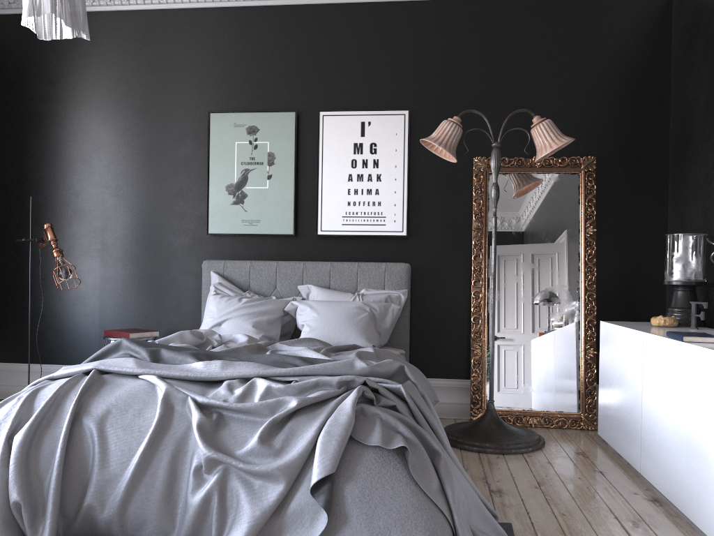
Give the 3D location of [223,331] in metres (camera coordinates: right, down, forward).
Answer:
(-1.00, 0.39, 4.64)

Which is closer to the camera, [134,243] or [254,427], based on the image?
[254,427]

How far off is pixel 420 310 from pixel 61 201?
3390 mm

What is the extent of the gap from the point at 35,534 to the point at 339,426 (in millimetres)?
1255

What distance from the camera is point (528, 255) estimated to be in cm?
505

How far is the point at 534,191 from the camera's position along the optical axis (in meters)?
5.09

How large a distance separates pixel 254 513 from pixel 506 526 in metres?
1.22

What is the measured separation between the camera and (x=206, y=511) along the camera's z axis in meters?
2.48

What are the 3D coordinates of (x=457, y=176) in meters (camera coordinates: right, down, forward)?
(0.85, -0.87, 5.21)

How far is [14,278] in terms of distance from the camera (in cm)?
567

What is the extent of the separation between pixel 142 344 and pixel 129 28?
137 inches

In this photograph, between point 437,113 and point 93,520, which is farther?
point 437,113

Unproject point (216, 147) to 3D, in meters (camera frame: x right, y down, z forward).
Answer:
(-1.23, -1.16, 5.39)

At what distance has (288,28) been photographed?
5.36 meters

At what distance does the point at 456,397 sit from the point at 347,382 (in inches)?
102

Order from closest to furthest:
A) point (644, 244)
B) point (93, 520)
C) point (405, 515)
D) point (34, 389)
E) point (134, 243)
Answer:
point (405, 515), point (93, 520), point (34, 389), point (644, 244), point (134, 243)

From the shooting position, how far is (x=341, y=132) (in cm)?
527

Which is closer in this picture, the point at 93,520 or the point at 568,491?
the point at 93,520

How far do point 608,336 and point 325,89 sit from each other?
120 inches

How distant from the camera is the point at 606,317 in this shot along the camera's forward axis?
16.7 feet

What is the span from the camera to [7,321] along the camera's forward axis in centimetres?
569

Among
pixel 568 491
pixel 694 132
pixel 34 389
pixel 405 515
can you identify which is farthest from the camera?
pixel 694 132

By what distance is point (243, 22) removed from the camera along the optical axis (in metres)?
5.41
